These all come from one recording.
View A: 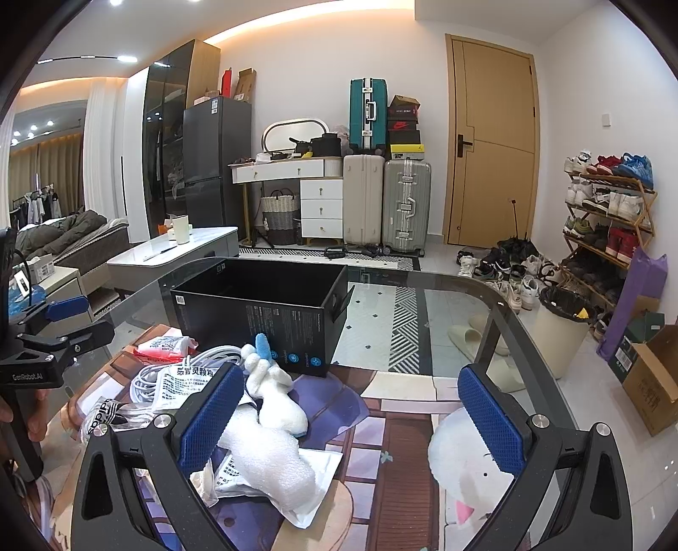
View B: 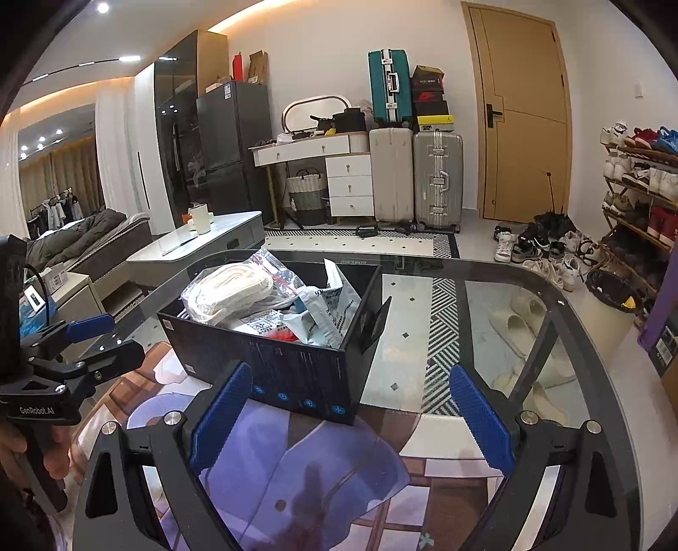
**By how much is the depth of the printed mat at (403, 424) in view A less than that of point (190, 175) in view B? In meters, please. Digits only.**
1.957

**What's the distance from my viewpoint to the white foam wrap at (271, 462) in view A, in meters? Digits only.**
0.116

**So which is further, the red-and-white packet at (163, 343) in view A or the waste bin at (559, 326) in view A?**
waste bin

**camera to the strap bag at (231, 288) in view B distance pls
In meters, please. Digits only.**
0.199

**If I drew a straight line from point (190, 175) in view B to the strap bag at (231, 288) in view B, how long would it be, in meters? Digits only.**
2.807

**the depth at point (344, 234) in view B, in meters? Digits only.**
1.849

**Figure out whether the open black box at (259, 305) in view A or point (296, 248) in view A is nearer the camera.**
open black box at (259, 305) in view A

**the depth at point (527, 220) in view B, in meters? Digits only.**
1.883

